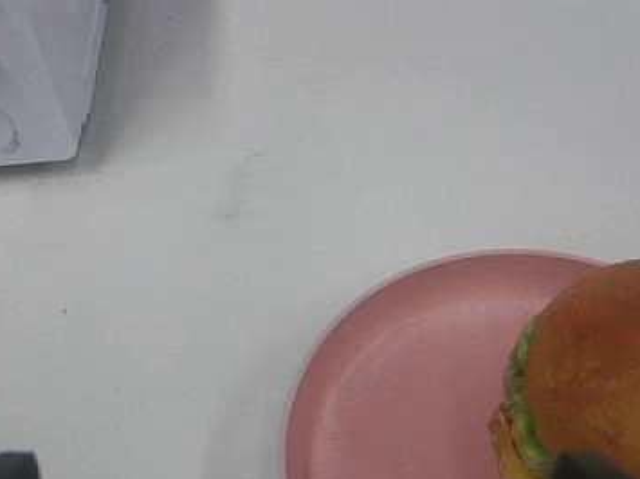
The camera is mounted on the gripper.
(1) Less than 12 inches between the lens and the point at column 235, row 361?
A: Yes
B: No
Solution: B
(2) What is the depth value of the point at column 69, row 451?
A: 15.9 inches
B: 26.8 inches
Solution: A
(3) If you measured straight from the white table located at column 170, row 316 to the point at column 235, row 361 with a ruler, what would you get?
A: 1.8 inches
B: 0.9 inches
Solution: A
(4) Please tell me the depth of the flat pink round plate located at column 399, row 478 as seen from the camera.
A: 14.9 inches
B: 10.3 inches
Solution: A
(5) Distance of the point at column 285, row 108 from the lens?
A: 14.6 inches
B: 22.2 inches
C: 51.9 inches
D: 34.0 inches
Solution: B
(6) What's the distance from my viewpoint to the white table located at column 170, row 316?
A: 10.5 inches
B: 17.9 inches
Solution: B
(7) From where this photo was taken, how far away is the point at column 18, row 406?
A: 16.7 inches
B: 9.0 inches
Solution: A
